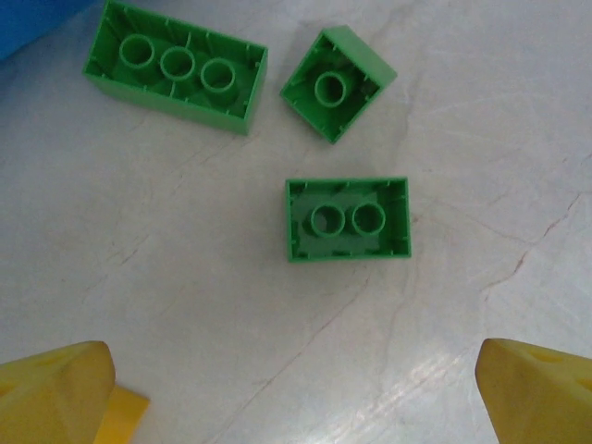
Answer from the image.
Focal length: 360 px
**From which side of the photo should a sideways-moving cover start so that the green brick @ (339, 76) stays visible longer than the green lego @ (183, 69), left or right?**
left

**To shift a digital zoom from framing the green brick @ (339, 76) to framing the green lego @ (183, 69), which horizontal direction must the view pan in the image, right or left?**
left

